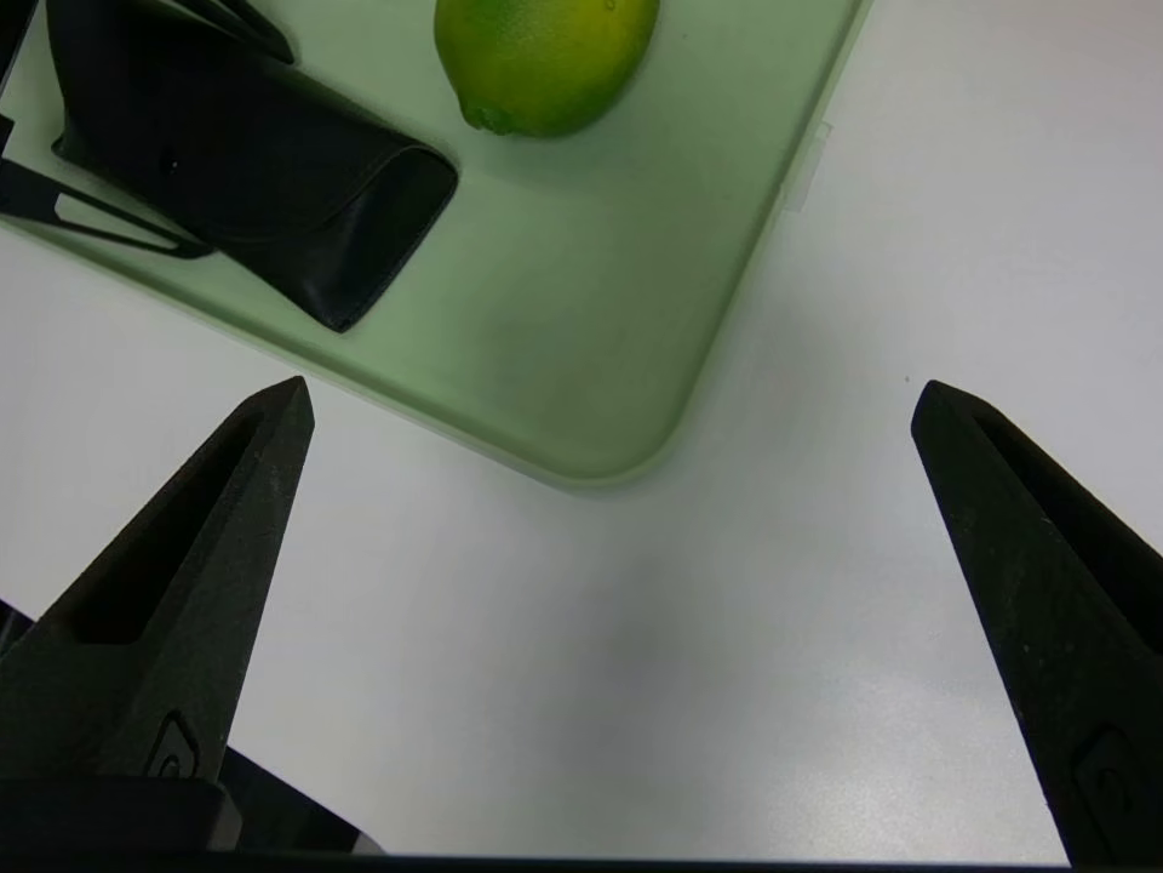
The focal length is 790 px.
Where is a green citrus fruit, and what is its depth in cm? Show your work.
Location: (538, 56)
Opposite edges: (445, 68), (635, 68)
Size in pixels = 635 - 445 = 190 px
Real size ~ 5.8 cm
Depth = focal length * real size / size in pixels = 790 * 5.8 / 190 = 24.1 cm
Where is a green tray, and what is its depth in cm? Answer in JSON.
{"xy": [532, 341], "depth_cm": 27.2}
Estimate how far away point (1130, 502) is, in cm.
22.4
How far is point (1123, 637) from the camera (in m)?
0.069
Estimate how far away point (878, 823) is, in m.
0.232
